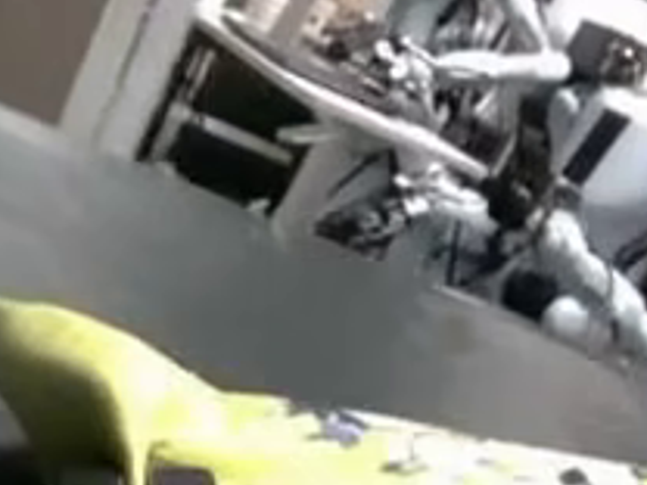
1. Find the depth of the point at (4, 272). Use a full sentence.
In camera coordinates, the point at (4, 272) has a depth of 39.1 centimeters.
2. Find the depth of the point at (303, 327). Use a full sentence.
In camera coordinates, the point at (303, 327) has a depth of 51.2 centimeters.
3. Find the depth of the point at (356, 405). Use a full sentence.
In camera coordinates, the point at (356, 405) has a depth of 45.7 centimeters.
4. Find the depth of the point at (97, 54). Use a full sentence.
In camera coordinates, the point at (97, 54) has a depth of 122.0 centimeters.
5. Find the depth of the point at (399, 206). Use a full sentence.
In camera coordinates, the point at (399, 206) has a depth of 247.1 centimeters.
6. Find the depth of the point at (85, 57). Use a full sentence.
In camera coordinates, the point at (85, 57) has a depth of 122.2 centimeters.
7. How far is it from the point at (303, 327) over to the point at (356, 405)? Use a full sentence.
A straight line from the point at (303, 327) to the point at (356, 405) would be 6.7 centimeters long.
